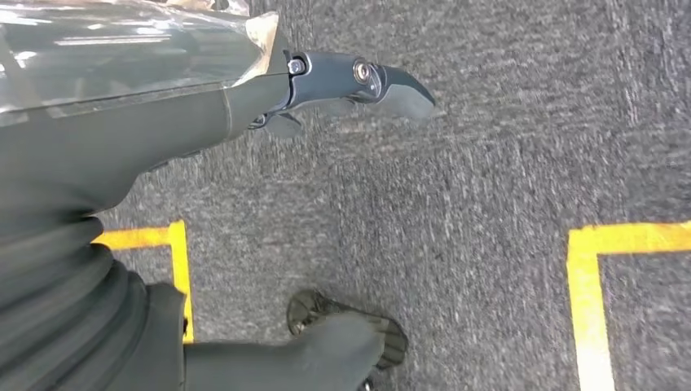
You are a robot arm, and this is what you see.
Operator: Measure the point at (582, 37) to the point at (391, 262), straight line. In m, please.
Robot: They're about 0.259 metres apart.
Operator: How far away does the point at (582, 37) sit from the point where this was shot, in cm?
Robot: Estimated at 29.7 centimetres.
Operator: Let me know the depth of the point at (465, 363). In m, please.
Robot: 0.329 metres or so.
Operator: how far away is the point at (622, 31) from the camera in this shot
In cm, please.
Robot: Maybe 29.0 centimetres.
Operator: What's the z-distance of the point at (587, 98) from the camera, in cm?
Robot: Approximately 29.7 centimetres.
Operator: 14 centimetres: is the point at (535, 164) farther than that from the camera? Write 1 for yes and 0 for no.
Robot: 1
